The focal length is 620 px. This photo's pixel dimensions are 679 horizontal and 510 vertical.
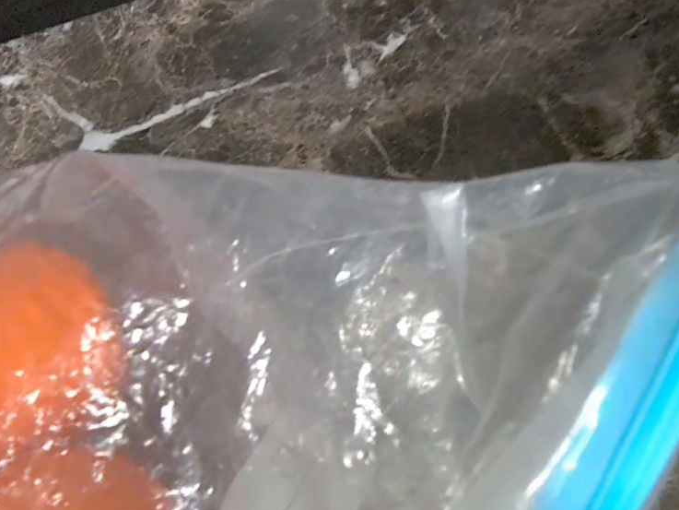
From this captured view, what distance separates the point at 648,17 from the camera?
341 millimetres

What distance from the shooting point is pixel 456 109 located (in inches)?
12.65

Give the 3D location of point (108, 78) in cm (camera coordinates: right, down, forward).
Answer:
(-12.4, -8.6, 34.8)

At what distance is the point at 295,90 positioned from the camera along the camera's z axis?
33.5 centimetres

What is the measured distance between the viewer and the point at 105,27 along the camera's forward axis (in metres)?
0.36

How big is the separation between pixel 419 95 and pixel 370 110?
26 millimetres

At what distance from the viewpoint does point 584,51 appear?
33.3 cm

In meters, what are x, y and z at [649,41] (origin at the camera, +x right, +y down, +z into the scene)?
(0.161, -0.102, 0.333)

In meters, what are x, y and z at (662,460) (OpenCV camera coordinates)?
(0.047, 0.028, 0.086)

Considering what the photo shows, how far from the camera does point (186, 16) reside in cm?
36.4

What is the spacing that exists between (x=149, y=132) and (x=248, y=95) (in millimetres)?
54

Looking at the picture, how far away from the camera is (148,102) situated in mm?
338

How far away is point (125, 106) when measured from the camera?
13.30 inches

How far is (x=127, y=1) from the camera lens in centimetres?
38.3
